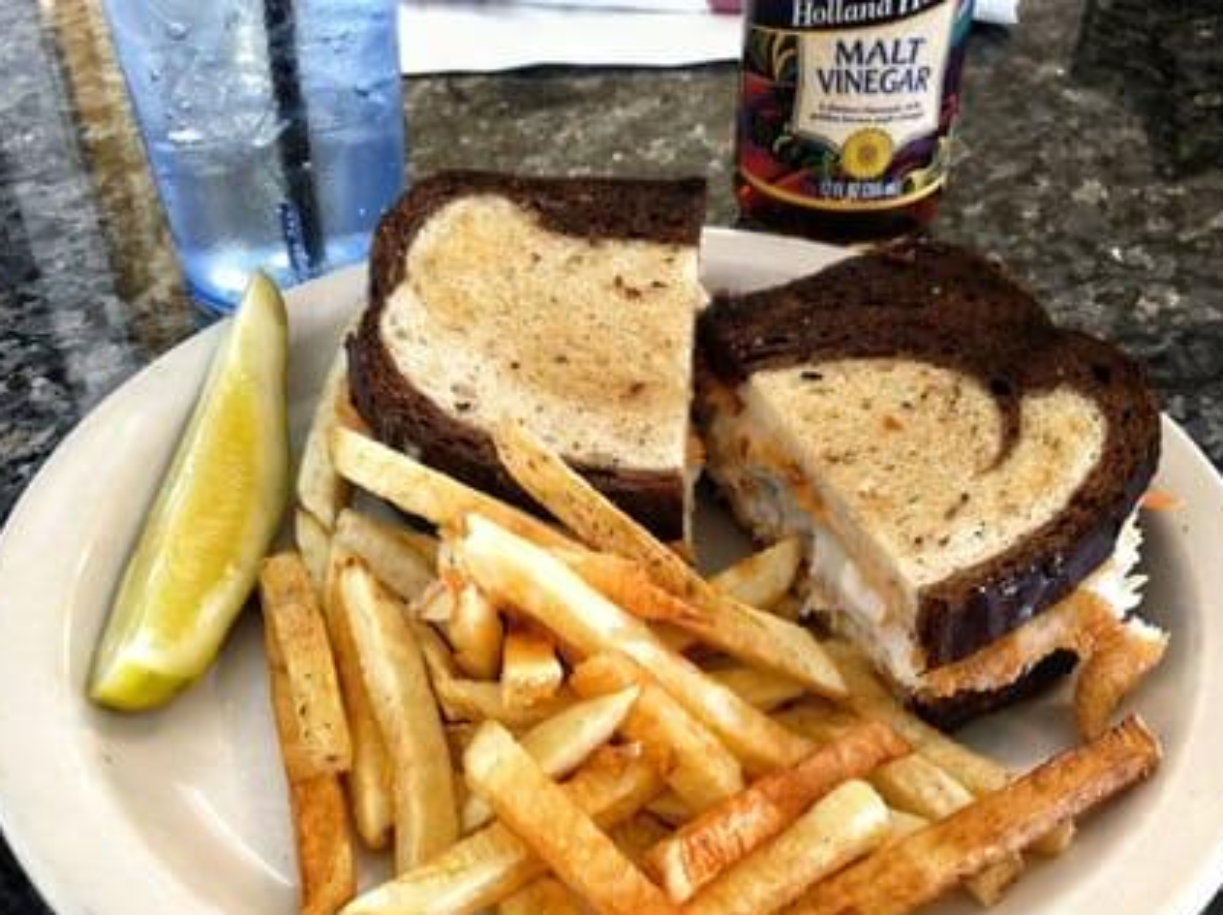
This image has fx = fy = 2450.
d(the grilled sandwich near [942, 472], the marble rye bread near [986, 352]): 4.5 cm
more distant of the pile of french fries near [602, 736] / the marble rye bread near [986, 352]: the marble rye bread
the marble rye bread near [986, 352] est. width: 8.8 cm
the grilled sandwich near [942, 472] grip opening: 8.9 cm
front-most of the french fry near [948, 849], the grilled sandwich near [942, 472]: the french fry
